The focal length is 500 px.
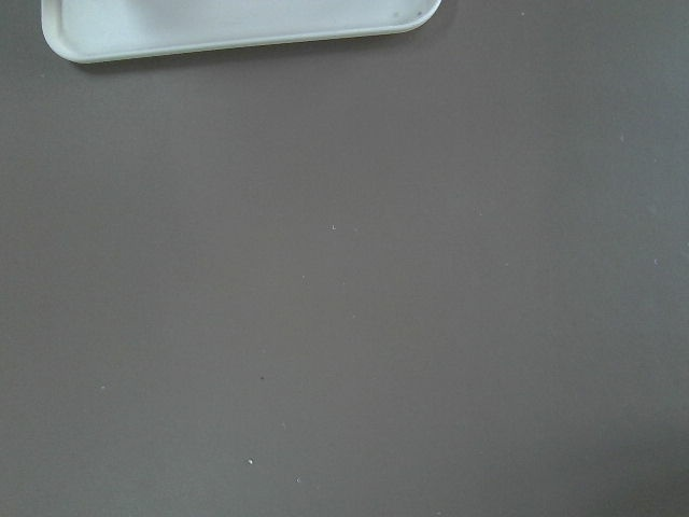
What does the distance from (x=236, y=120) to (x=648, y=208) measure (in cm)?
30.1

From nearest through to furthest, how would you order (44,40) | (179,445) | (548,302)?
(548,302)
(179,445)
(44,40)

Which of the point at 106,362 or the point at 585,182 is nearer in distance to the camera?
the point at 585,182

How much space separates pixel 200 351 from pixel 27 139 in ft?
0.718

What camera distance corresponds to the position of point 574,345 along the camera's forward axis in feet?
1.132

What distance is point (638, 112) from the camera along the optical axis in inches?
13.64

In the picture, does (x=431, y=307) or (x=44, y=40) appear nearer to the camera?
(x=431, y=307)

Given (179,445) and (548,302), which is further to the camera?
(179,445)

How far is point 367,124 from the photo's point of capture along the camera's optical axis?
36.6cm

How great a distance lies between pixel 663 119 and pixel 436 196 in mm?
164

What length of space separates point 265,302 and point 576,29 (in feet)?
0.970

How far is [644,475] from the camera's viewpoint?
337 millimetres

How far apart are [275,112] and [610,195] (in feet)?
0.809

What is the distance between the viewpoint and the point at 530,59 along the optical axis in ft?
1.167

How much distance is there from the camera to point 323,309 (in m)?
0.364

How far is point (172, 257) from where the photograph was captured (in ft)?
1.240

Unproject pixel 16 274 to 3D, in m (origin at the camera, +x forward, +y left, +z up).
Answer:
(0.391, 0.257, -0.010)

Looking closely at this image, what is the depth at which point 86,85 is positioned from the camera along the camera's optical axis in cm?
39.1

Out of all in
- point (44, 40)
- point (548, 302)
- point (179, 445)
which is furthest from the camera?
point (44, 40)

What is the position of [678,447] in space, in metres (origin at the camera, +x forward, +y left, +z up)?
(0.335, -0.225, -0.125)

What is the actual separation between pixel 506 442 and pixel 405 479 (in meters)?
0.075

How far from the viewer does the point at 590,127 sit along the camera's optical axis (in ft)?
1.147

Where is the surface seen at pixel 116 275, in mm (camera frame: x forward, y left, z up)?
(382, 174, -10)
